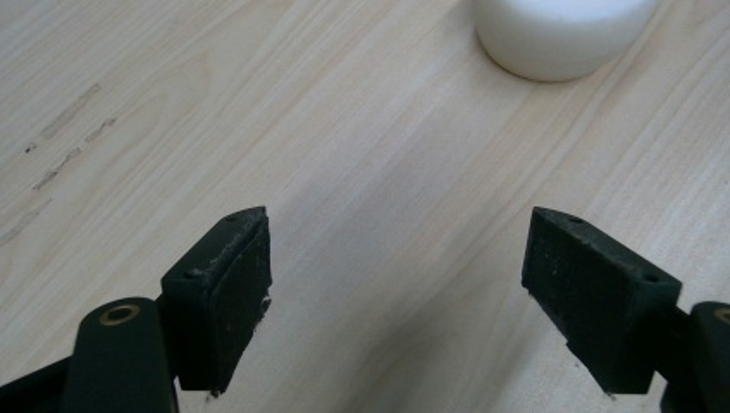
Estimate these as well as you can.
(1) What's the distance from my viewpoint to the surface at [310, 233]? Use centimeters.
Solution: 15.7 cm.
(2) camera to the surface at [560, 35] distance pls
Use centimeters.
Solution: 13.6 cm.
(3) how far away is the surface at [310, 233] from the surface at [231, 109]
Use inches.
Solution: 3.1 in.
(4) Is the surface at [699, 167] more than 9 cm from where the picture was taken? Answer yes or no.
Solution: Yes.
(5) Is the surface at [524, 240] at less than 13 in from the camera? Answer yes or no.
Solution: Yes.
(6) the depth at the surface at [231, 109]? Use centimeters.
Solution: 18.4 cm.
